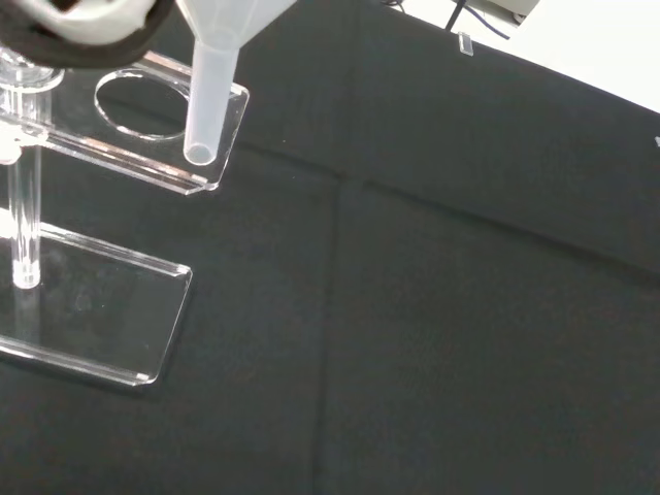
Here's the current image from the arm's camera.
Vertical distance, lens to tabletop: 15.5 in
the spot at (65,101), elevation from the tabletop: 7.3 in
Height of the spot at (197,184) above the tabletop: 7.2 in
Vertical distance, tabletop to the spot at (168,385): 0.0 in
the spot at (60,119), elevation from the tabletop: 7.3 in
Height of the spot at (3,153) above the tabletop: 6.0 in
